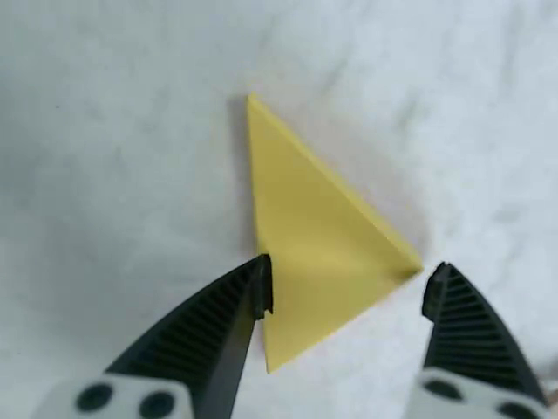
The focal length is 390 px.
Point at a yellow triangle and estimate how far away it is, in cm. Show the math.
Pixel: (340, 259)
Edges: (257, 233), (386, 223)
Size in pixels = sqrt((386 - 257)^2 + (233 - 223)^2) = 129 px
Physical size: about 4.3 cm
Depth = focal length * physical size / size in pixels = 390 * 4.3 / 129 = 13.0 cm
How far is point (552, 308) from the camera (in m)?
0.140
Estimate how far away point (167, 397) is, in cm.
7.4
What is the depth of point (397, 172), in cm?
13.0
